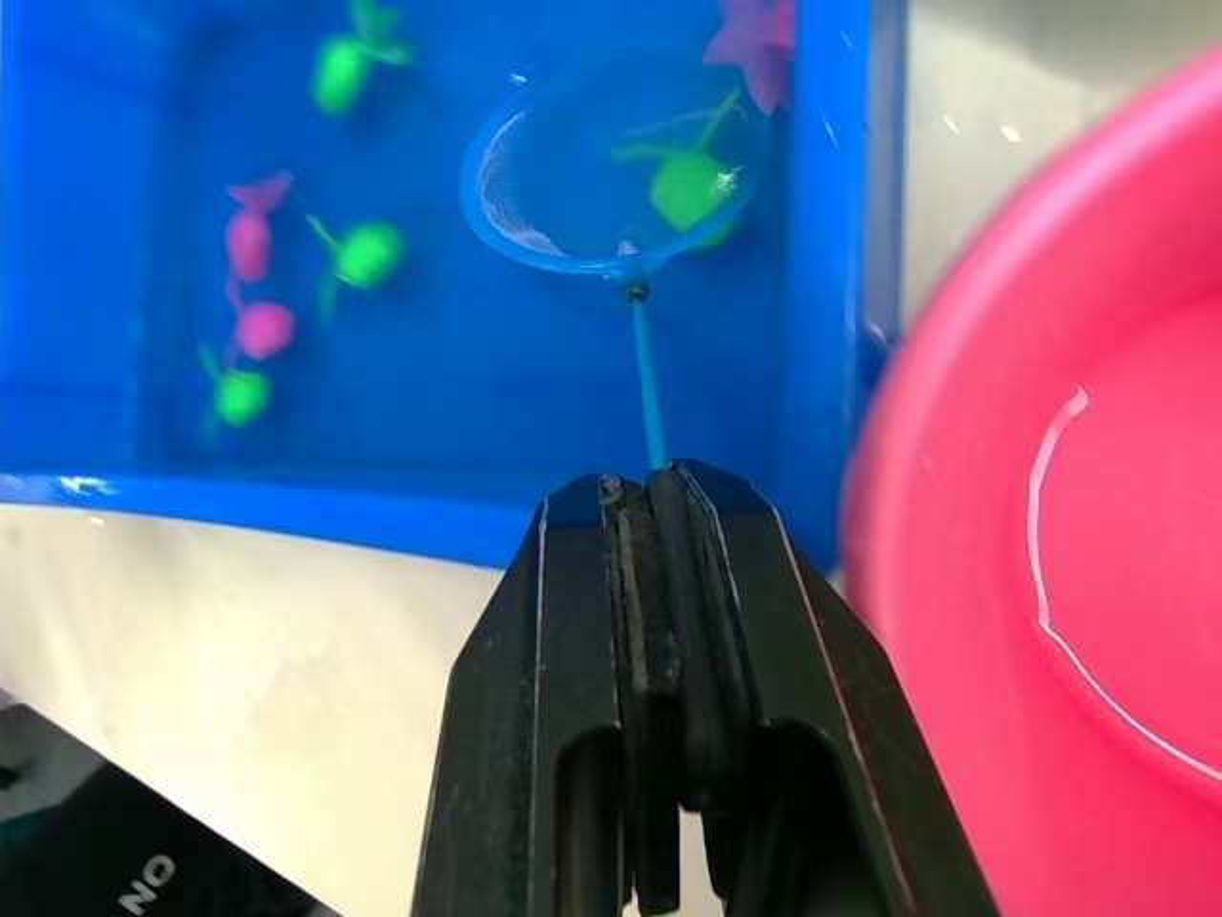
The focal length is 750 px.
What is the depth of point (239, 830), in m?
0.283
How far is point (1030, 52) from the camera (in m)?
0.151
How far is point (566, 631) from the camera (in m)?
0.062
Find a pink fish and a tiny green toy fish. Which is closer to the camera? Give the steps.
Pink fish: pixel (249, 234), depth ≈ 25.4 cm
Tiny green toy fish: pixel (367, 256), depth ≈ 21.7 cm
Depths: 21.7 < 25.4
Closer: tiny green toy fish
